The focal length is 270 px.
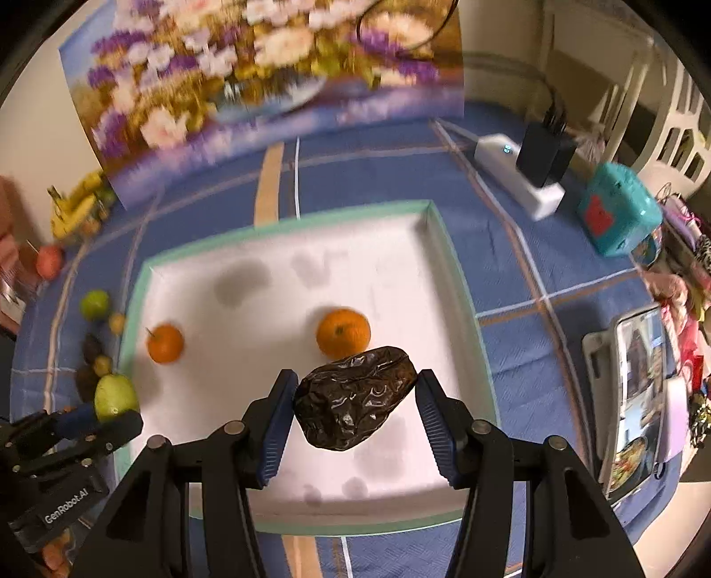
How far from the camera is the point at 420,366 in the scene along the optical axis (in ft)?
0.60

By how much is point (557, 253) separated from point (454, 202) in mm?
115

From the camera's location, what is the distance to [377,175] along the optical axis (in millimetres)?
269

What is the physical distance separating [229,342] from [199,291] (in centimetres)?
6.8

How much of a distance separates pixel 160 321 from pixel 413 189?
29.0 centimetres

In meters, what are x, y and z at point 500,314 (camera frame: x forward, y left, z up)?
(0.193, -0.115, -0.007)

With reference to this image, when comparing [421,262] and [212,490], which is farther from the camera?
[421,262]

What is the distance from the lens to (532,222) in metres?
0.23

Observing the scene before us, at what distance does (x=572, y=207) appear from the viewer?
0.764ft

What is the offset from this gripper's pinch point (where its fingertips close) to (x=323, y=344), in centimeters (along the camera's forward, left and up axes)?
(4.6, 2.1, 1.1)

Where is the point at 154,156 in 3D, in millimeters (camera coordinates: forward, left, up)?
(288, 307, 227)

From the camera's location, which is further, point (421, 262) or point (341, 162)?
point (341, 162)

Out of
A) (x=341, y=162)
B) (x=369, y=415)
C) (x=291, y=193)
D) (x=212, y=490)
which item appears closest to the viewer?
(x=212, y=490)

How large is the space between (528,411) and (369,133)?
0.36 meters

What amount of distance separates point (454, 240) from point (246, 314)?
0.618 ft

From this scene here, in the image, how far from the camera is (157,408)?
0.606ft

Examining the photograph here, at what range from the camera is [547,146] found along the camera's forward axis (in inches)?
6.71

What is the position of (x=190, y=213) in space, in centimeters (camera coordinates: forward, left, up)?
(28.4, 20.5, 11.4)

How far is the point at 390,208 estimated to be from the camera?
0.703 ft

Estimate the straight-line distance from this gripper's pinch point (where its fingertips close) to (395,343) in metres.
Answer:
0.07

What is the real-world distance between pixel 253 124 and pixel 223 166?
7.6 cm

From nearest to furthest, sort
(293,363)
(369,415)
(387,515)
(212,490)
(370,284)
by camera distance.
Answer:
(212,490)
(369,415)
(387,515)
(293,363)
(370,284)

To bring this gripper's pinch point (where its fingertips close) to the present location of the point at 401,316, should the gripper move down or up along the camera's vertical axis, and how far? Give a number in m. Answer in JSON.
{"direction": "up", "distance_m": 0.028}

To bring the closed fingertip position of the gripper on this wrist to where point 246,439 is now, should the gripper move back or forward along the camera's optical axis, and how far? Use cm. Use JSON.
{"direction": "back", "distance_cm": 6.0}

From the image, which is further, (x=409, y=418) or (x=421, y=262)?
(x=421, y=262)

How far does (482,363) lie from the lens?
154 millimetres

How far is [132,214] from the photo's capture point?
323 millimetres
